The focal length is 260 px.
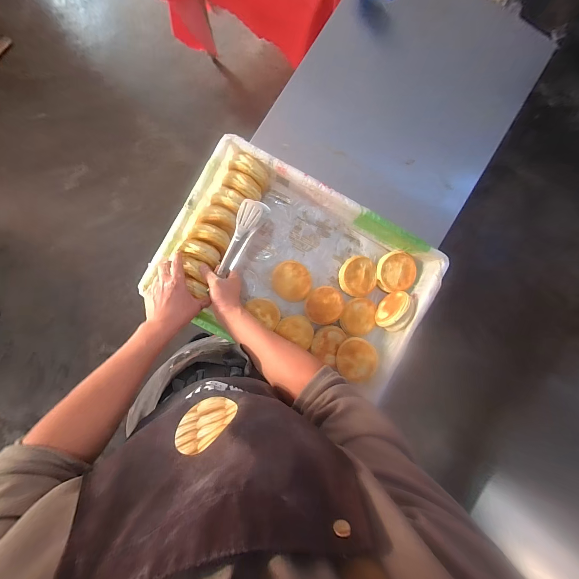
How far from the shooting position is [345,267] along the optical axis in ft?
2.190

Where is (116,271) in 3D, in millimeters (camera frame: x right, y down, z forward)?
(-1102, -112, 1661)

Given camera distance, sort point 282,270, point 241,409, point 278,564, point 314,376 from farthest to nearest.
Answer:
1. point 282,270
2. point 314,376
3. point 241,409
4. point 278,564

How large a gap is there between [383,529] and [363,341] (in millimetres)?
444

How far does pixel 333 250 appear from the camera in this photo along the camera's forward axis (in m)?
0.713

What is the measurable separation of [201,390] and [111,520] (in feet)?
0.535

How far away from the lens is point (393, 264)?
0.672m

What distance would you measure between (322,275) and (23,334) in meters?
1.757

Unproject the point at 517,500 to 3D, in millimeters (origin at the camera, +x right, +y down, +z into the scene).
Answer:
(1247, 1154, 1427)

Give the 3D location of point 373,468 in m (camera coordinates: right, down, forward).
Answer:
(0.094, 0.198, 0.290)

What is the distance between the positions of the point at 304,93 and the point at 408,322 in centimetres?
85.5

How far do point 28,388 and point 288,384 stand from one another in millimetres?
1850

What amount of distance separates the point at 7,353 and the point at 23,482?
5.678ft

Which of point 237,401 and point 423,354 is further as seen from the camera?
point 423,354

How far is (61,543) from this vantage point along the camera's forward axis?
0.209 m

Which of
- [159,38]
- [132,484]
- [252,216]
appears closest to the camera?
[132,484]

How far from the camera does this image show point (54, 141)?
130.9 centimetres

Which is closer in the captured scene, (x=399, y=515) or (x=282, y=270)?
(x=399, y=515)

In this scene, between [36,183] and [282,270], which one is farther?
[36,183]

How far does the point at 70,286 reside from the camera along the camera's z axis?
1.547 meters

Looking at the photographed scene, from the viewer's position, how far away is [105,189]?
1503 mm

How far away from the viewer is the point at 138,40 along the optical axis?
1.318 metres

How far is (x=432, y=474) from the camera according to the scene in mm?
1698
